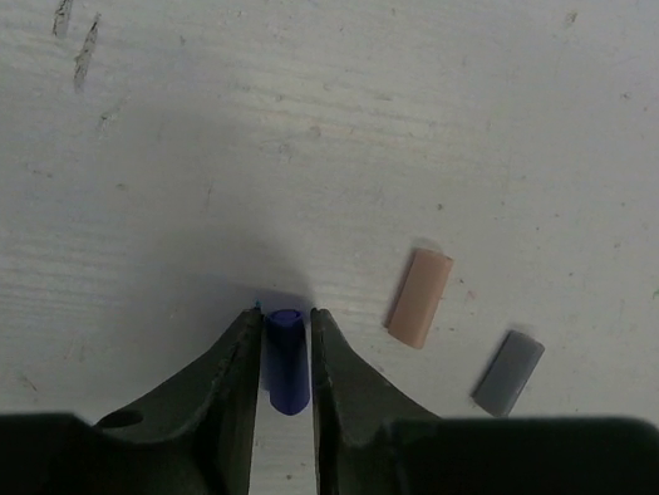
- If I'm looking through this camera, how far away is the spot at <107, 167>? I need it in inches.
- roughly 5in
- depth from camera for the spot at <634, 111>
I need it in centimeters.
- roughly 17cm
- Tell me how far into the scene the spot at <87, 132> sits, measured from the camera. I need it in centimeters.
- roughly 12cm
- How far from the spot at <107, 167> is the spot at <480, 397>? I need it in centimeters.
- roughly 15cm
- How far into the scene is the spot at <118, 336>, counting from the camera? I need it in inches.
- roughly 6in
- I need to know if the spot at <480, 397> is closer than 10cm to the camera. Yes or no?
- no
